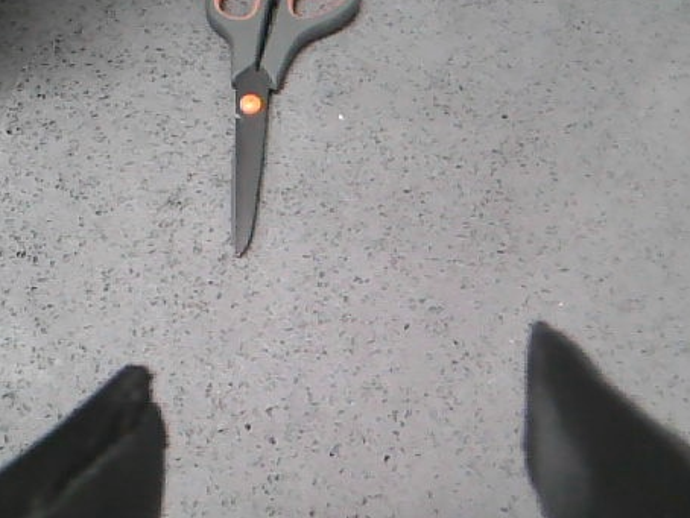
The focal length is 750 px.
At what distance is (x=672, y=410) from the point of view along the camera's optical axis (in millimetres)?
298

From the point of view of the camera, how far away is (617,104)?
384 millimetres

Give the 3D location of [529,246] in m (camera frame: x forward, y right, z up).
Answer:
(0.330, 0.081, 0.005)

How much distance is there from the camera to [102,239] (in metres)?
0.307

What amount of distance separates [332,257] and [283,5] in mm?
148

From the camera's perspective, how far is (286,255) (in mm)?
313

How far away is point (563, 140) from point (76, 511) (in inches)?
12.84

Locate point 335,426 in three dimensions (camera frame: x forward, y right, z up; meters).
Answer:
(0.278, -0.004, -0.061)

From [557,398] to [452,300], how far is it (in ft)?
0.690

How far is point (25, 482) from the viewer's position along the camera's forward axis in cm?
8.2

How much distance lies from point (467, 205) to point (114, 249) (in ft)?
0.506

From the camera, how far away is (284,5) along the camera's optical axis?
1.247 feet

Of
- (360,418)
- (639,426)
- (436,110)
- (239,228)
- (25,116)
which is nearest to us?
(639,426)

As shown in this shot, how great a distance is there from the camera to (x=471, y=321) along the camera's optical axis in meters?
0.308

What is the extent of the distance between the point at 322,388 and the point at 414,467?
0.142 ft

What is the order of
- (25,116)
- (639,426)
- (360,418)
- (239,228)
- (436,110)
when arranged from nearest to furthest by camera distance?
(639,426) < (360,418) < (239,228) < (25,116) < (436,110)

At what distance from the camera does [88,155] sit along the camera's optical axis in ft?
1.074

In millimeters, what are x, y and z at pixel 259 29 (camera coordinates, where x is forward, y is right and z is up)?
(369, -43, 115)

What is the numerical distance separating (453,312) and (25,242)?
17.6 centimetres

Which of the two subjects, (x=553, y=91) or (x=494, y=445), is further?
(x=553, y=91)

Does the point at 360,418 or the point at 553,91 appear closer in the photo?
the point at 360,418

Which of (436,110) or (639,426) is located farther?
(436,110)

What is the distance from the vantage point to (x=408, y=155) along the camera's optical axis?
35.0cm
